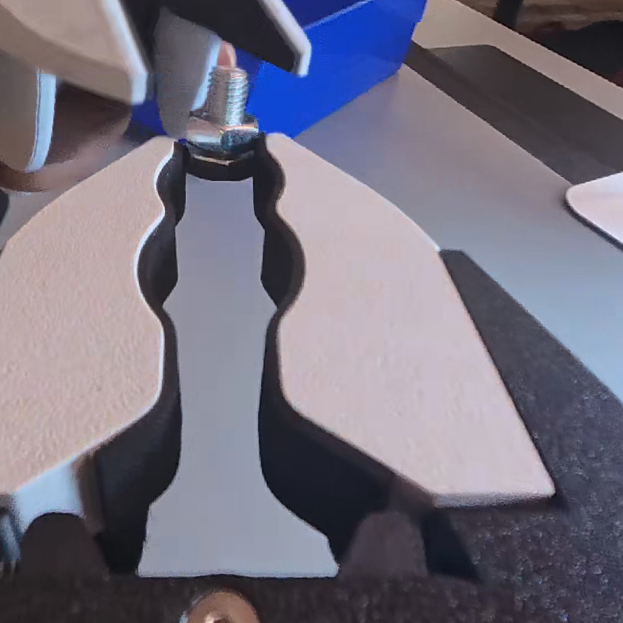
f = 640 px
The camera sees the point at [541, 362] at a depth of 8.5 cm.
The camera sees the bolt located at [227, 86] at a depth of 11.3 cm.
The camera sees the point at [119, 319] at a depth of 8.2 cm.
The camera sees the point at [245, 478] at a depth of 27.8 cm.
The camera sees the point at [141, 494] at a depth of 7.7 cm.
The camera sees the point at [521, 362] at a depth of 8.4 cm.
